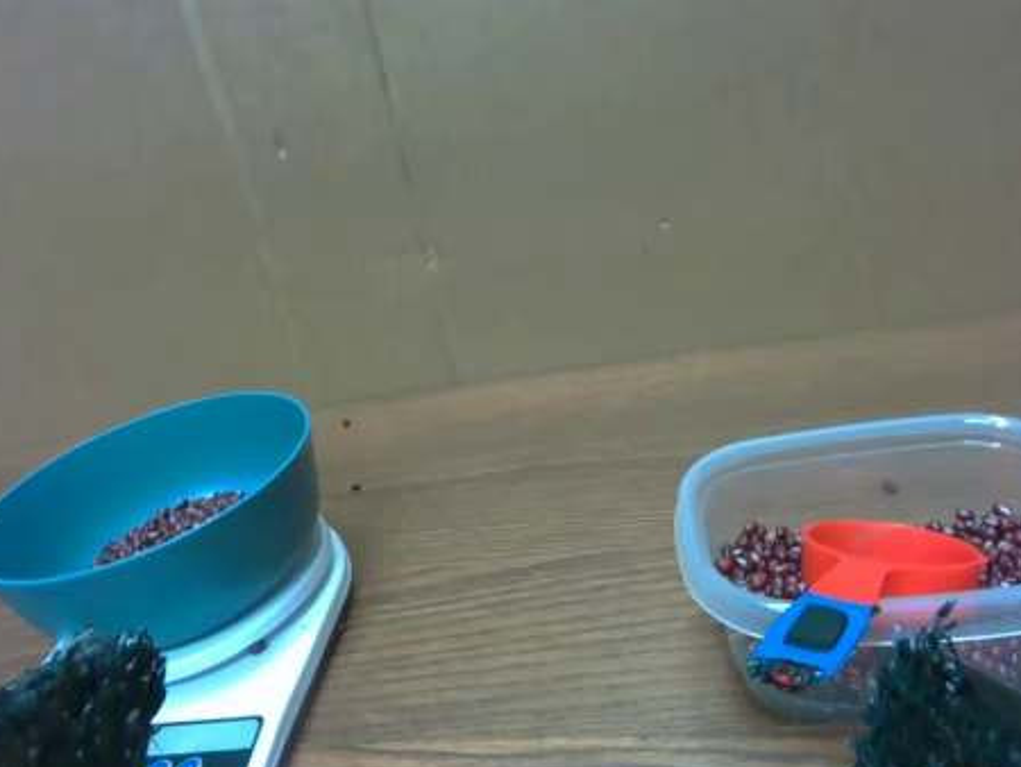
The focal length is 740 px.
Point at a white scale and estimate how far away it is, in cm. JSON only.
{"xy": [243, 672], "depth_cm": 34.2}
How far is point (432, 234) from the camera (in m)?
0.596
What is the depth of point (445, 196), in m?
0.581
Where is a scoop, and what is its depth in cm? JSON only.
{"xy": [813, 636], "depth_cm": 20.7}
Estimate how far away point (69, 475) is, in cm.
41.2
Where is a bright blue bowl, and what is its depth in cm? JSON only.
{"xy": [218, 443], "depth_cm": 44.8}
